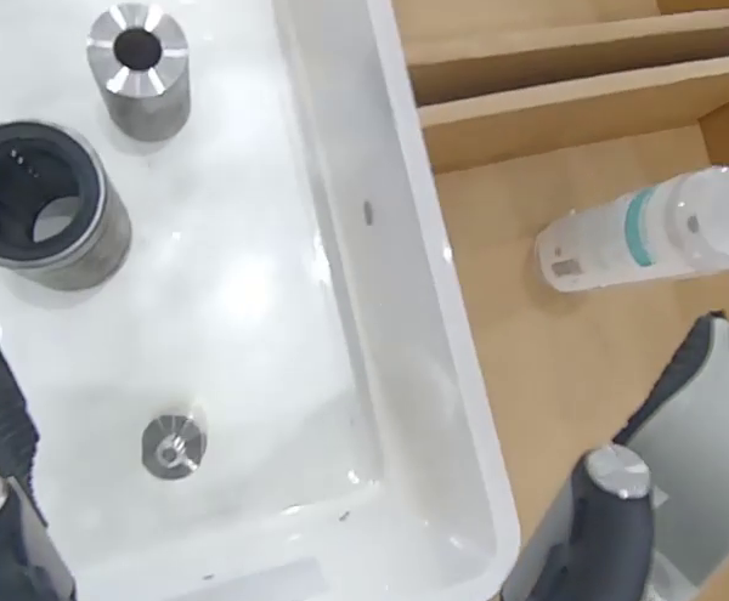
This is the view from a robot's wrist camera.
please estimate depth for the silver cylinder seen at 140,69
No need to be exact. Answer: It's roughly 21 cm from the lens.
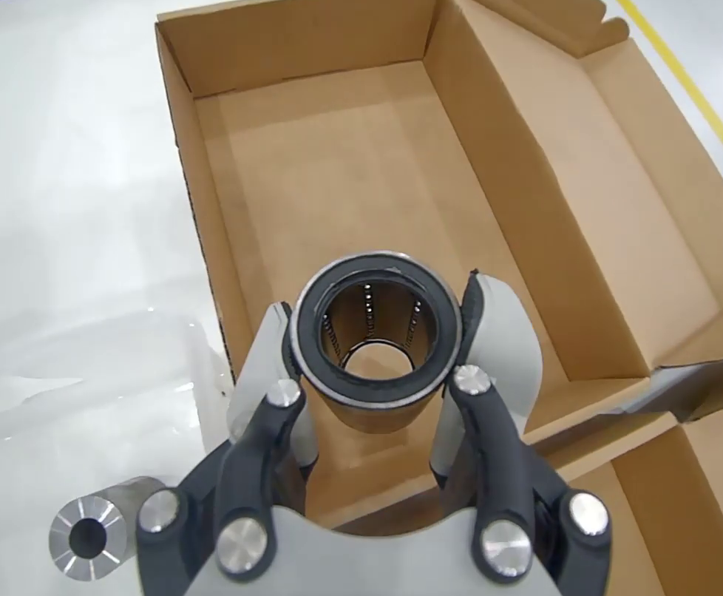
please estimate depth for the metal bushing seen at 89,537
No need to be exact. Answer: It's roughly 16 cm from the lens.
